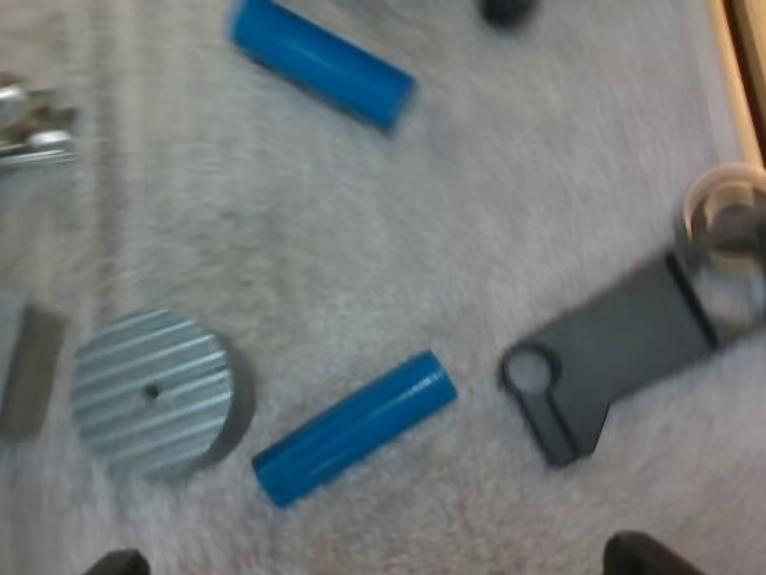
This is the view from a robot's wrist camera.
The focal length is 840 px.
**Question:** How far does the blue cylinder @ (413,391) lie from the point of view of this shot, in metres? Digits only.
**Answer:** 0.25

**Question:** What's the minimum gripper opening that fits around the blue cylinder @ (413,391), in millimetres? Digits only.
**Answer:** 17

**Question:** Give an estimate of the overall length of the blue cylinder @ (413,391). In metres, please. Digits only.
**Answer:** 0.06

